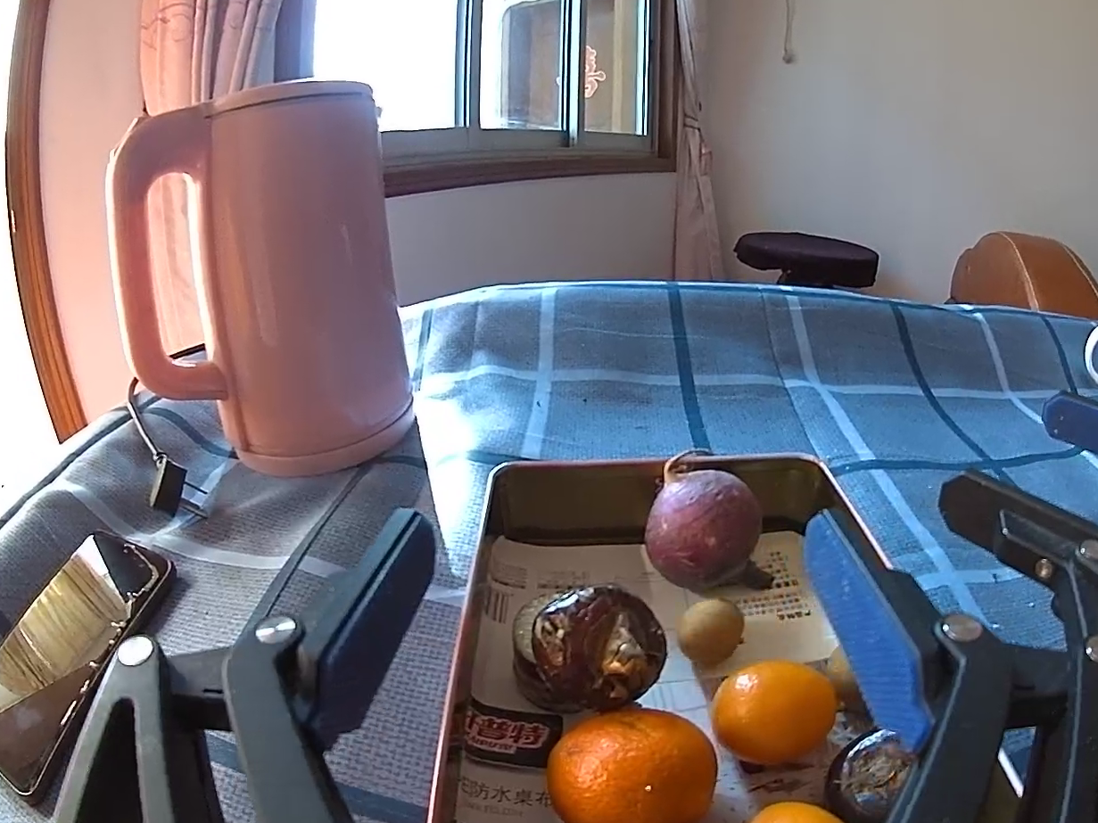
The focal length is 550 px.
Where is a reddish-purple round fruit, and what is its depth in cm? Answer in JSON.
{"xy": [704, 522], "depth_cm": 20.2}
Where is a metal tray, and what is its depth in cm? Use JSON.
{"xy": [540, 502], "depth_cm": 24.1}
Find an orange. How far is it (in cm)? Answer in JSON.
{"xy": [634, 772], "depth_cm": 10.8}
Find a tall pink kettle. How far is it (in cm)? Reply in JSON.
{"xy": [302, 369], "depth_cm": 27.9}
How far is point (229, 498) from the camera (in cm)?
25.4
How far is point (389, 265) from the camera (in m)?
0.331
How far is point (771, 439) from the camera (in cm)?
34.9
